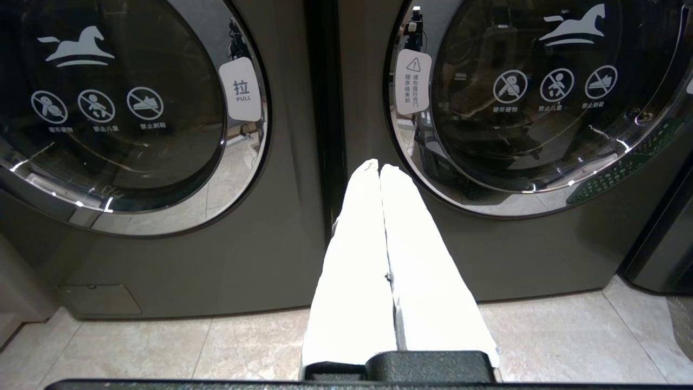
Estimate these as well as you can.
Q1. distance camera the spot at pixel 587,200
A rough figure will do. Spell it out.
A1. twenty-seven inches

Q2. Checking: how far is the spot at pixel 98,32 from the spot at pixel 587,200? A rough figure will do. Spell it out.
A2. thirty-five inches

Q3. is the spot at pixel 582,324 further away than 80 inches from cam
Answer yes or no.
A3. no

